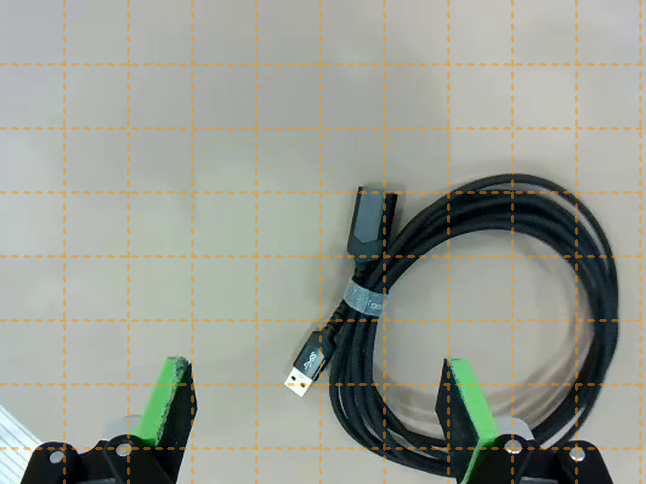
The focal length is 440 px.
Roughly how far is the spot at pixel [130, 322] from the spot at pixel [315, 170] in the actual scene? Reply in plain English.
Straight-line distance, the spot at pixel [130, 322] to the spot at pixel [315, 170]: 13.3 centimeters.
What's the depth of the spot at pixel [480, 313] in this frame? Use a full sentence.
In camera coordinates, the spot at pixel [480, 313] has a depth of 20.5 centimeters.
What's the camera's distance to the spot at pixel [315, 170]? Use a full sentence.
From the viewpoint of this photo, the spot at pixel [315, 170] is 20.1 centimeters away.
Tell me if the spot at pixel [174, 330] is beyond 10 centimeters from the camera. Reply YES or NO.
YES
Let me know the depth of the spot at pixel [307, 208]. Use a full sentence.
The estimated depth of the spot at pixel [307, 208] from the camera is 20.5 centimeters.
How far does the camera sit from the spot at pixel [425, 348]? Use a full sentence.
The estimated depth of the spot at pixel [425, 348] from the camera is 21.2 centimeters.
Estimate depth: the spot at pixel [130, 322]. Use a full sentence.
The camera is separated from the spot at pixel [130, 322] by 22.7 centimeters.
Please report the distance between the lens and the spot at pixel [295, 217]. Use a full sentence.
From the lens, the spot at pixel [295, 217] is about 20.6 centimeters away.
